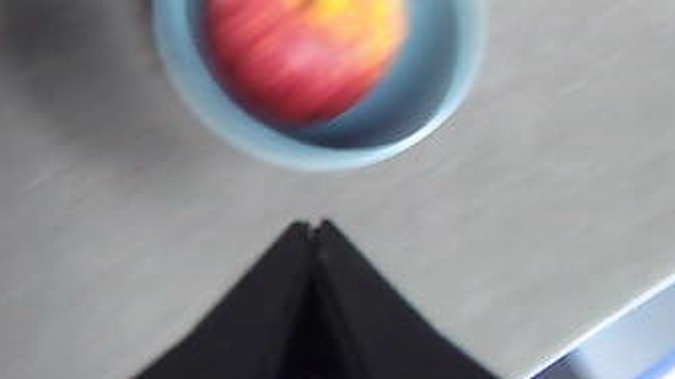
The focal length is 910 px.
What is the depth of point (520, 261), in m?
0.384
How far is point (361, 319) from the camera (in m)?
0.099
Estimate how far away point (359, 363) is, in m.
0.090
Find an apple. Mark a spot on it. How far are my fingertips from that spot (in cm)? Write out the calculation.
Where the fingertips would meet: at (311, 250), depth: about 13.3 cm
Apple: at (303, 13), depth: about 33.3 cm
Forward = object depth - fingertip depth = 33.3 - 13.3 = 20.0 cm
Right of the fingertips: about -0.3 cm
Down from the fingertips: about -4.6 cm
Total distance = sqrt(forward^2 + right^2 + down^2) = sqrt(20.0^2 + (-0.3)^2 + (-4.6)^2) = 20.5 cm
